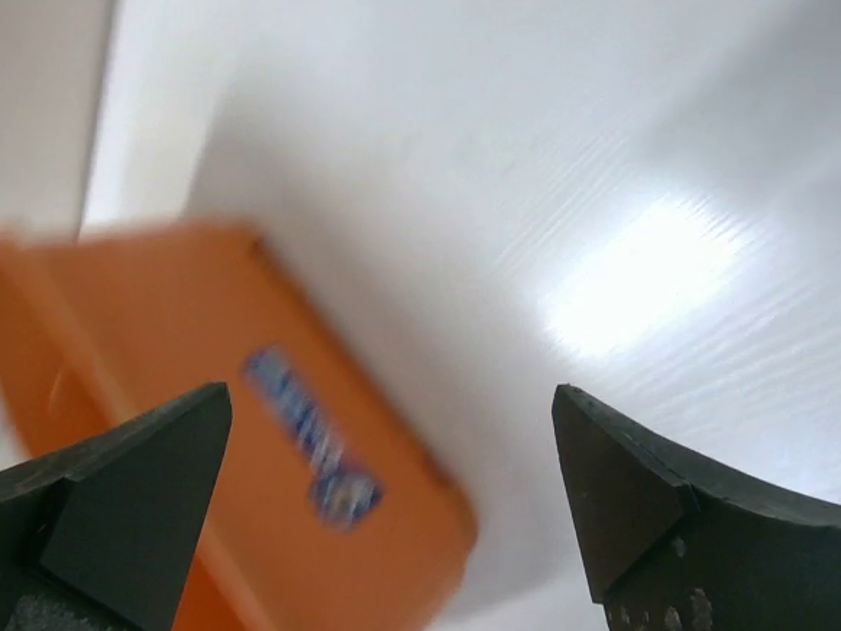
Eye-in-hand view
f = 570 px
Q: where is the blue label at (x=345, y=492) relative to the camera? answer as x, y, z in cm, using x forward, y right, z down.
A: 33.0, -3.8, 9.7
